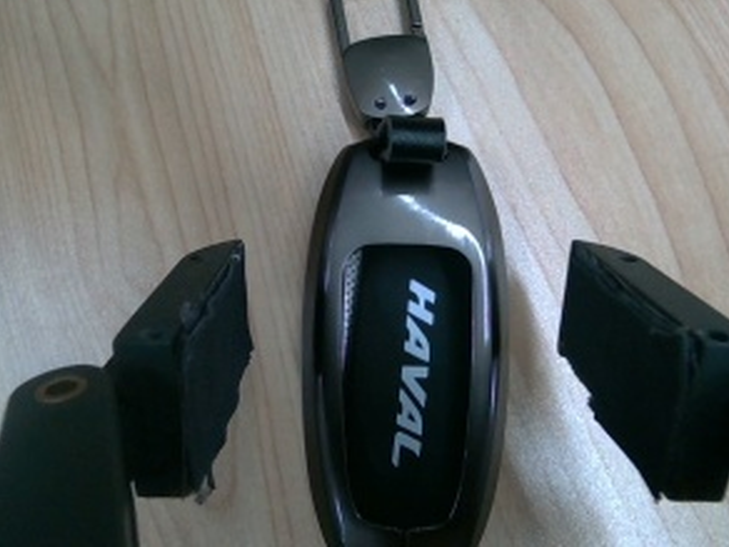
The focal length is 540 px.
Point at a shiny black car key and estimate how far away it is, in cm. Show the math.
Position in the image: (405, 308)
Edge pixels: (310, 254), (500, 254)
Size in pixels = 500 − 310 = 190 px
True size ≈ 3.8 cm
Depth = focal length × true size ÷ size in pixels = 540 × 3.8 ÷ 190 = 10.8 cm
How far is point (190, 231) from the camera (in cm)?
12.7
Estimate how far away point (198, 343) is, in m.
0.073
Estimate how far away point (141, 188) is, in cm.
12.9
